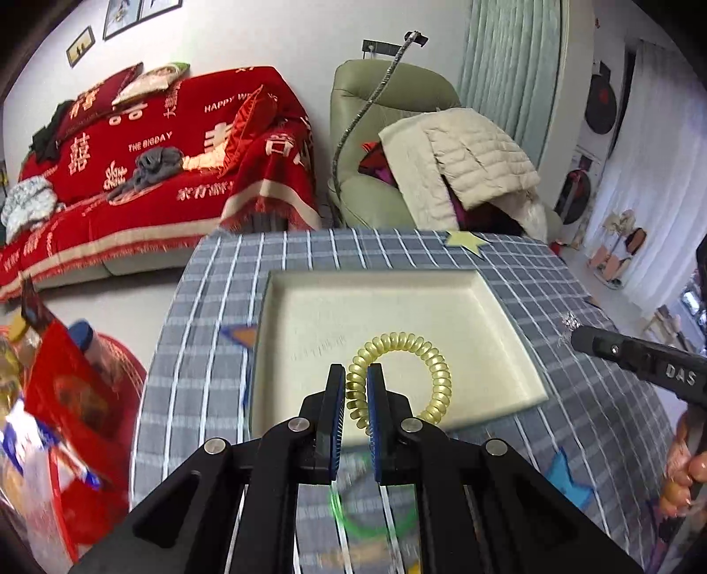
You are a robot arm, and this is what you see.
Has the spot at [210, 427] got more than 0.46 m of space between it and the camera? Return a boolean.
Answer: false
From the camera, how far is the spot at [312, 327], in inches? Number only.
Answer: 12.1
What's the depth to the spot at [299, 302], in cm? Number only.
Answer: 33.4
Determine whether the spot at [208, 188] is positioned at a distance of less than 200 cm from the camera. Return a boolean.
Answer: true
